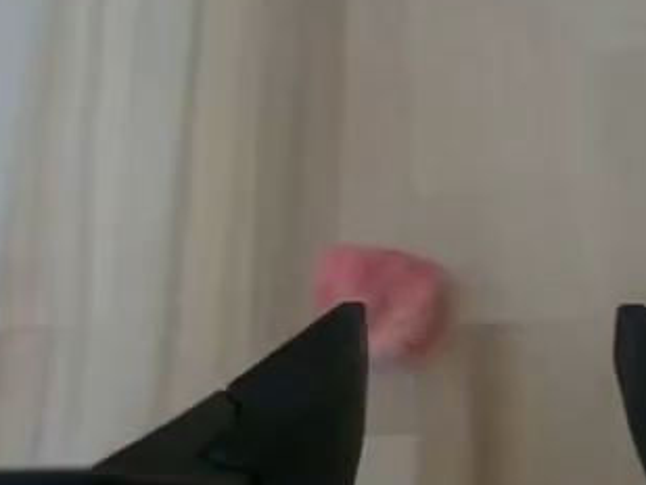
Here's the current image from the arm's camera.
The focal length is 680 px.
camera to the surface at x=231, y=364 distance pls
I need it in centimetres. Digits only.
18.7
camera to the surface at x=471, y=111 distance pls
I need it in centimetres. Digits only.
17.1
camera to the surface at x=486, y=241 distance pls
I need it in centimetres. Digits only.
16.3
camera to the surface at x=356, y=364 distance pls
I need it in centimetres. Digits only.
9.3
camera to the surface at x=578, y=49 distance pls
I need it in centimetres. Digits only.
16.2
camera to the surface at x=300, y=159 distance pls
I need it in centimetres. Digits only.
19.1
